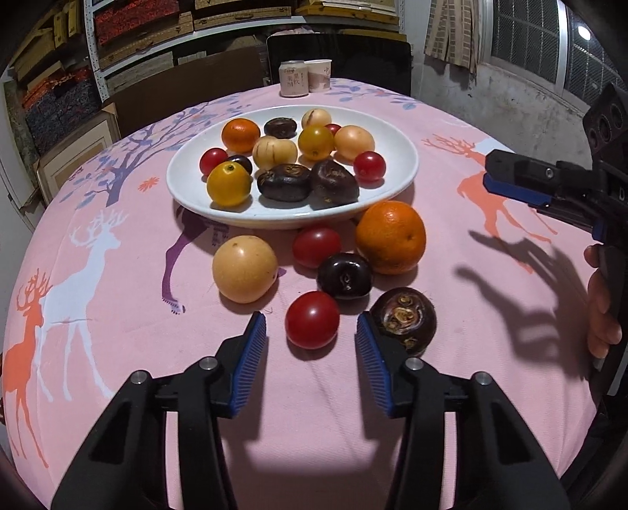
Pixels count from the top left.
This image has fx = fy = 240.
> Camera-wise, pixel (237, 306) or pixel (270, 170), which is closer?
Pixel (237, 306).
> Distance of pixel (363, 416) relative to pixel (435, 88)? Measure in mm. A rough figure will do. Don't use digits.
One thousand eight hundred seventy millimetres.
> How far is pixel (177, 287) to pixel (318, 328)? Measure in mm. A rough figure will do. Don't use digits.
One hundred twelve millimetres.
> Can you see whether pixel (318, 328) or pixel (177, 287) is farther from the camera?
Pixel (177, 287).
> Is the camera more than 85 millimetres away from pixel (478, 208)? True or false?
True.
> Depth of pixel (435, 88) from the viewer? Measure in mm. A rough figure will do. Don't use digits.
One thousand one hundred ninety-six millimetres.
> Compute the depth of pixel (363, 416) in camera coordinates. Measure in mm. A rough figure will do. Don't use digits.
One hundred three millimetres.
